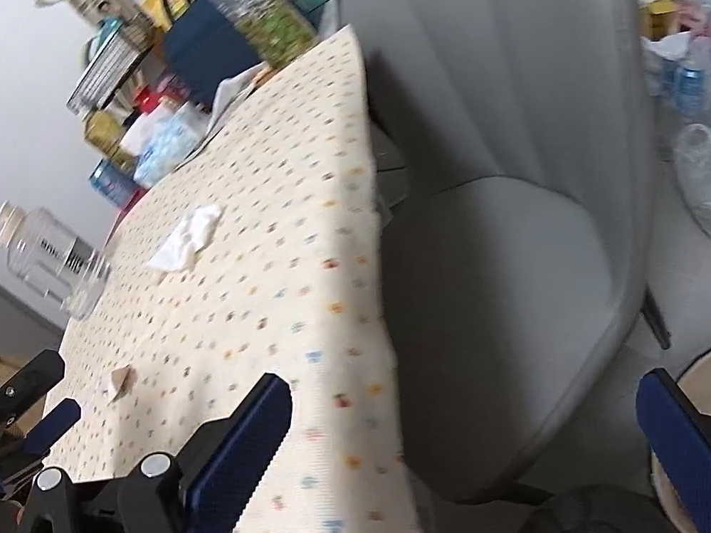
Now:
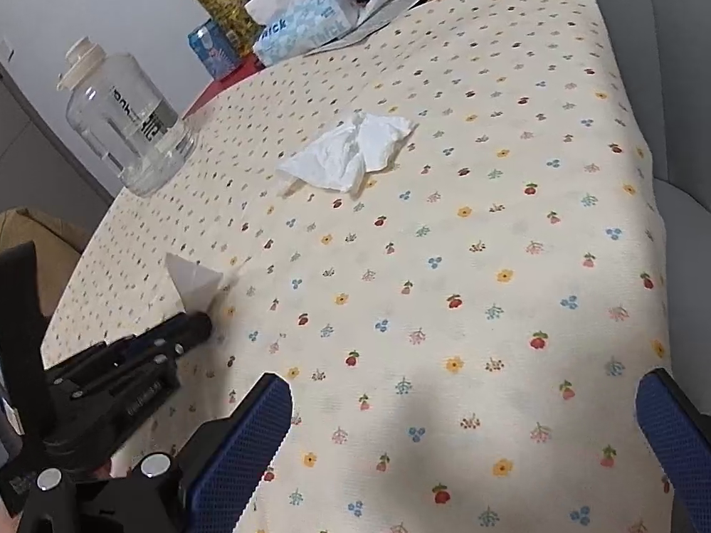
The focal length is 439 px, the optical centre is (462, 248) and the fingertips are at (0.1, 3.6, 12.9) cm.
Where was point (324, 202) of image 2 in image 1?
[177, 280]
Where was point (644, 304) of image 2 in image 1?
[325, 280]
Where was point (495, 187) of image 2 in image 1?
[256, 234]
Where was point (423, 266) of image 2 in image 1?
[219, 301]
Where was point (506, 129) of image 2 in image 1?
[269, 190]
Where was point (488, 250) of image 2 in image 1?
[247, 277]
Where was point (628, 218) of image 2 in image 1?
[324, 224]
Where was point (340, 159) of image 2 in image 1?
[178, 246]
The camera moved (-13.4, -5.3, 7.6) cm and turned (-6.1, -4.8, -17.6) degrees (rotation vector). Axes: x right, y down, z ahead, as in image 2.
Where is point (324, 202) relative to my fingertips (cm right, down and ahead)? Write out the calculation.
In image 1: (177, 280)
Lens distortion: too large to triangulate
Depth: about 28.8 cm
Right of the camera: about -9.4 cm
Down from the camera: about -3.2 cm
Offset = (right, down, depth) - fingertips = (-9.4, -3.2, 28.8) - (0.1, 3.6, 12.9) = (-9.5, -6.8, 15.9) cm
If I closed now, would that point be between the fingertips? no
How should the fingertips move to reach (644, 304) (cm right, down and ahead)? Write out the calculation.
In image 1: (325, 280)
Lens distortion: too large to triangulate
Depth: about 17.2 cm
Right of the camera: about 7.7 cm
Down from the camera: about 2.4 cm
Offset = (right, down, depth) - fingertips = (7.7, 2.4, 17.2) - (0.1, 3.6, 12.9) = (7.6, -1.2, 4.3) cm
If I closed now, would that point be between the fingertips? no
